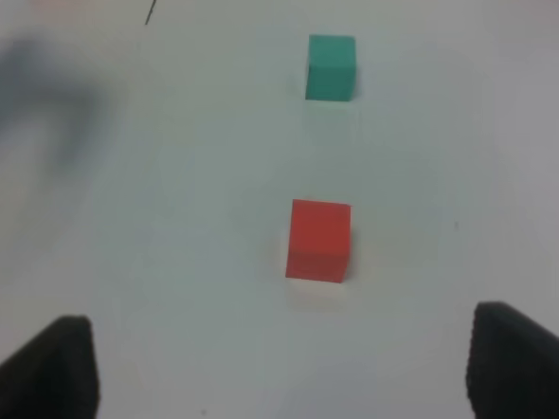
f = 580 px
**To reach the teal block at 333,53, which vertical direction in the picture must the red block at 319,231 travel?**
up

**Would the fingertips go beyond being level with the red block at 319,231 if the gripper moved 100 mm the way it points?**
no

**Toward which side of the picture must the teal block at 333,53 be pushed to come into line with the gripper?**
left

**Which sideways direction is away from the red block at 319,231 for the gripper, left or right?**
left

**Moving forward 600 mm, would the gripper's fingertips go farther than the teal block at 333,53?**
yes

